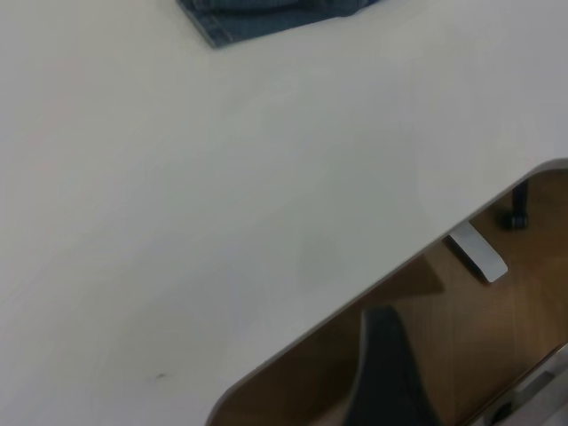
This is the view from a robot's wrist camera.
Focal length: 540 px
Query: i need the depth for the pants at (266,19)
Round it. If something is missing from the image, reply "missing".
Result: 48 cm
